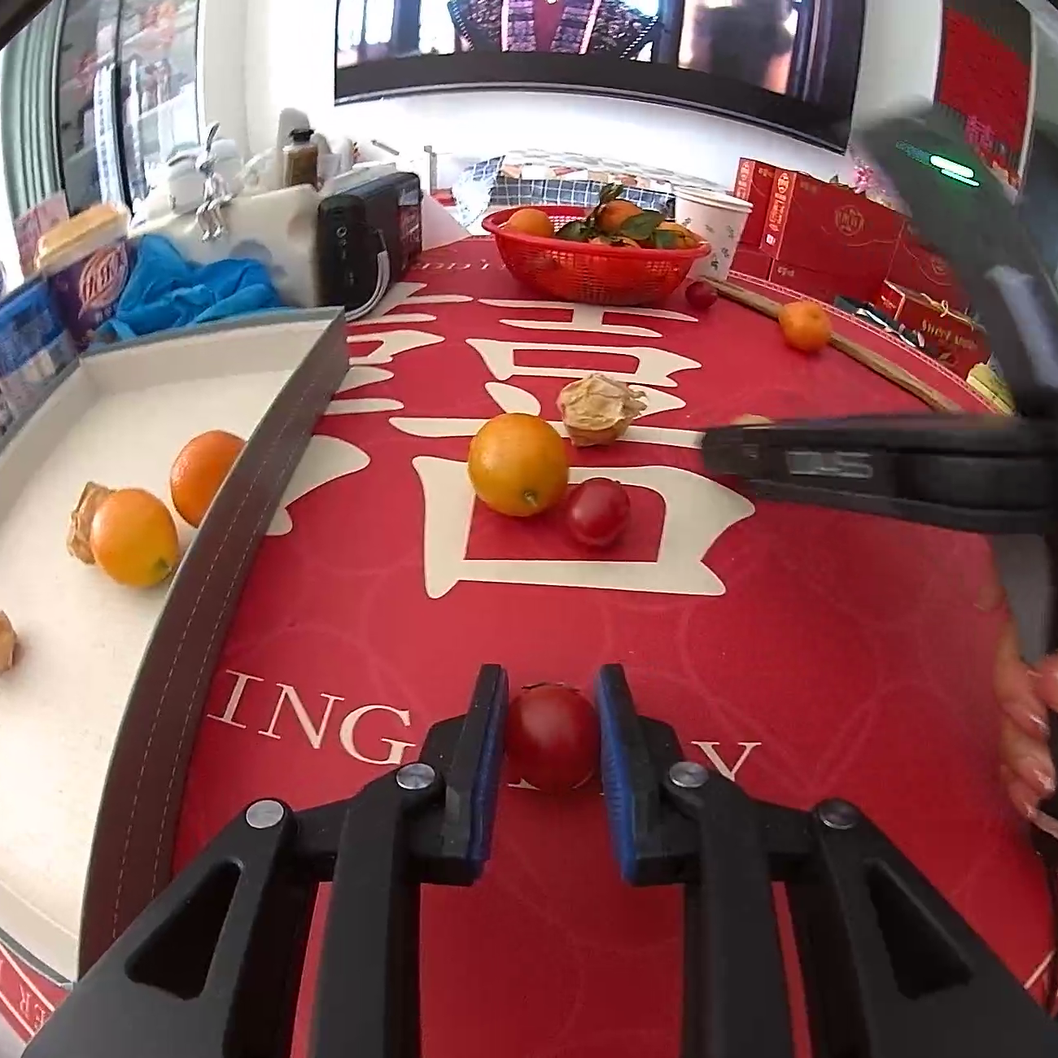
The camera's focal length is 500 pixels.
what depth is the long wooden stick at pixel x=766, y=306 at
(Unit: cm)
Depth: 34.5cm.
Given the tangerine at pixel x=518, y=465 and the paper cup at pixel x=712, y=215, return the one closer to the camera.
It looks like the tangerine is nearer.
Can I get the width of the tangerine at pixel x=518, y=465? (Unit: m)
The tangerine at pixel x=518, y=465: about 0.032m.
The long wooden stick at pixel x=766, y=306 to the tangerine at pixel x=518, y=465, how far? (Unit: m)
My estimate is 0.321m.
